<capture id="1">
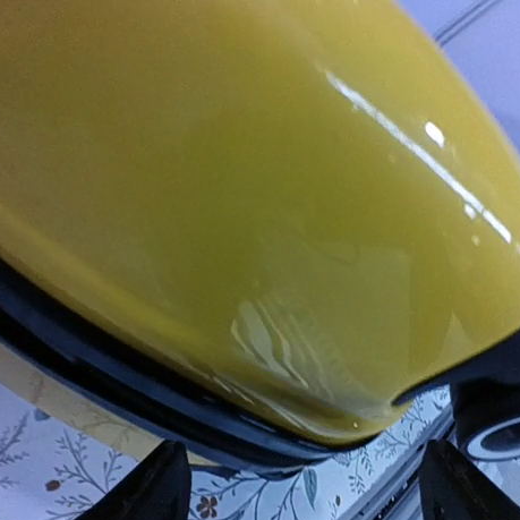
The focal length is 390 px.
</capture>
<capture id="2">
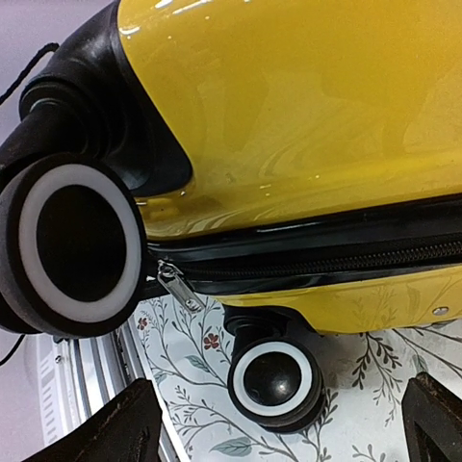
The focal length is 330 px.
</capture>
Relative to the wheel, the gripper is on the right.
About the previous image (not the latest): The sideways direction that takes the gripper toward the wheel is right.
